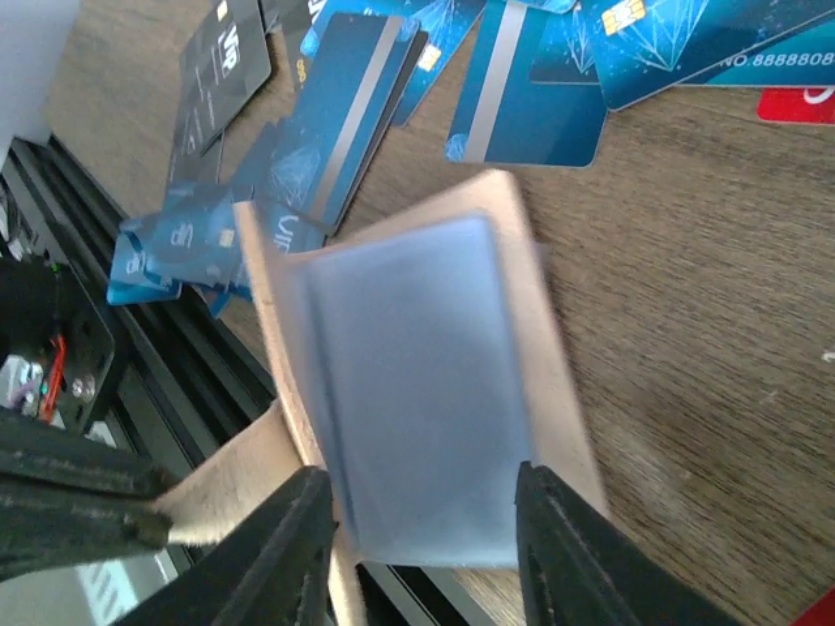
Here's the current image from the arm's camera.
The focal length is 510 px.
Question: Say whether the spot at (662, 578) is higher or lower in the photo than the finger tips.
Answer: lower

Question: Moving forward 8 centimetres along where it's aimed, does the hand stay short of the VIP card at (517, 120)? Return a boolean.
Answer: true

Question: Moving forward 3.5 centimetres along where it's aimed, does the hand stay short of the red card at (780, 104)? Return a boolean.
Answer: true

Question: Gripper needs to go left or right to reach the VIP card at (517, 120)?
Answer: right

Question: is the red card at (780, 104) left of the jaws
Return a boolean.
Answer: false

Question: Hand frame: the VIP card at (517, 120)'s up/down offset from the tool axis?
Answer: up 5.9 centimetres

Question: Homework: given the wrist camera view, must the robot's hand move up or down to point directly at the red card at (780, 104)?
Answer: up

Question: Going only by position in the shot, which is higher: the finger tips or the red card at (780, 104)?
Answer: the red card at (780, 104)

